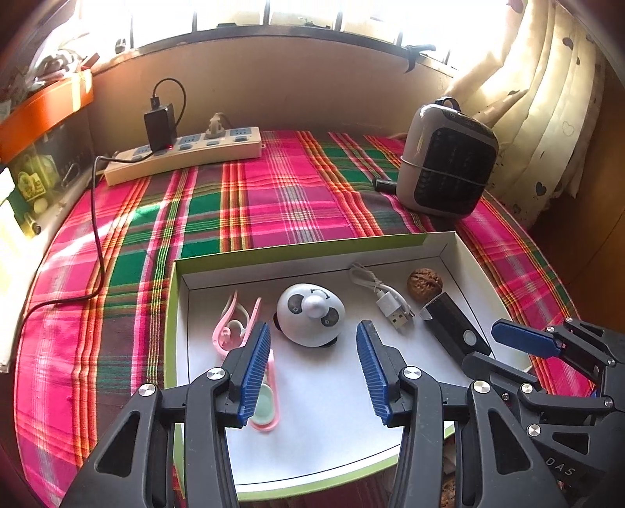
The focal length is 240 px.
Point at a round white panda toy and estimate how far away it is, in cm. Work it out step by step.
Position in the image: (309, 314)
Edge pixels: (277, 302), (341, 328)
Apparent size = √((341 − 277)² + (328 − 302)²) = 69 px
Physical size ≈ 4.4 cm
Depth = focal length × physical size / apparent size = 240 × 4.4 / 69 = 15.3 cm
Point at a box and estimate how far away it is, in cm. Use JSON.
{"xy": [328, 440], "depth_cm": 11.5}
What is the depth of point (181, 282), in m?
0.15
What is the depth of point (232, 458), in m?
0.10
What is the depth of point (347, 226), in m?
0.24
